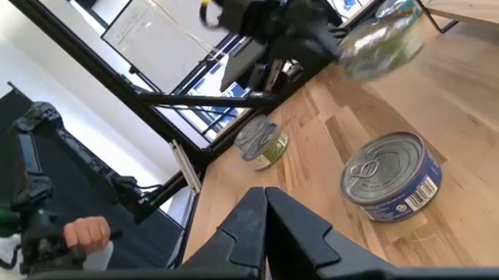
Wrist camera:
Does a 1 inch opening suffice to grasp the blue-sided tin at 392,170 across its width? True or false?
False.

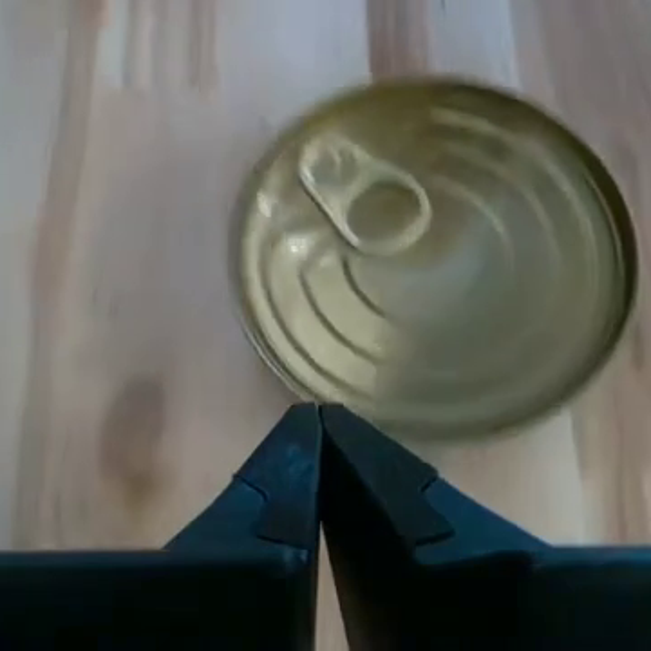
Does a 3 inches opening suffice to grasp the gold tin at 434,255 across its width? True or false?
False.

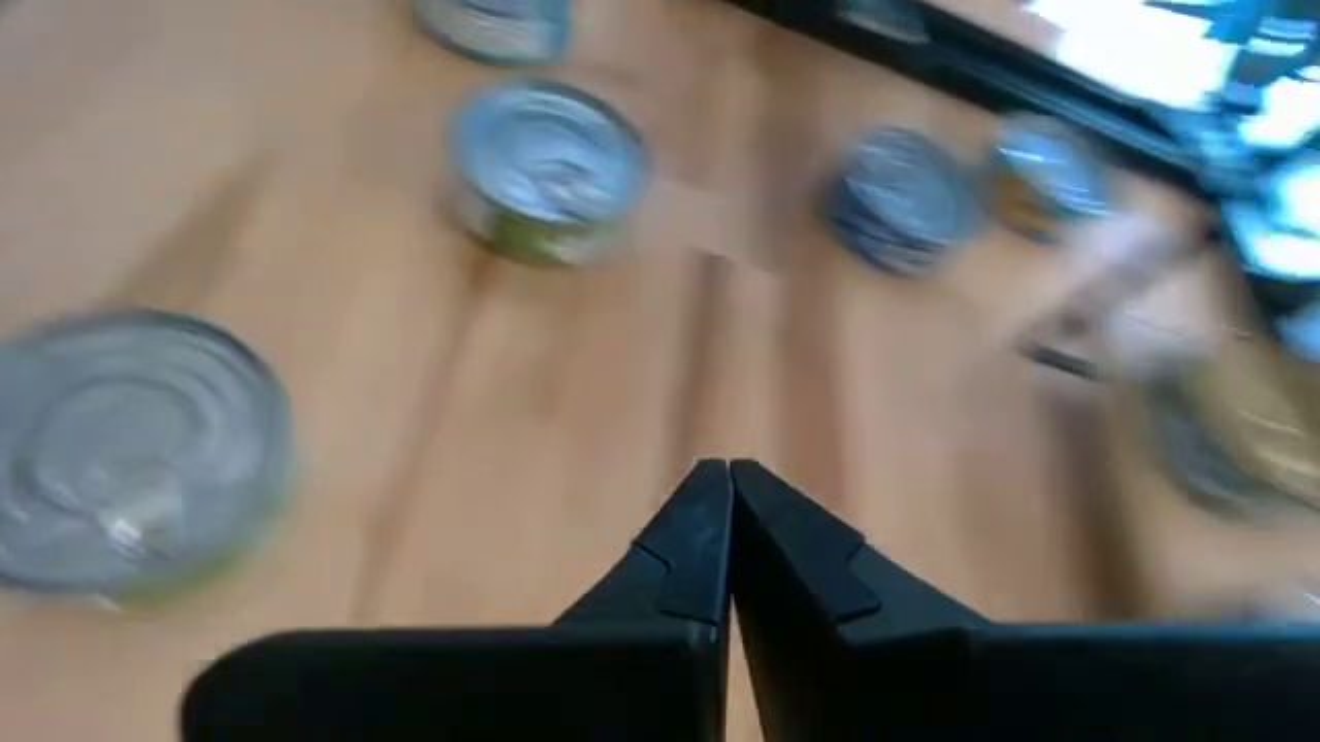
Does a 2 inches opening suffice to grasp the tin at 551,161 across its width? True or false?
False.

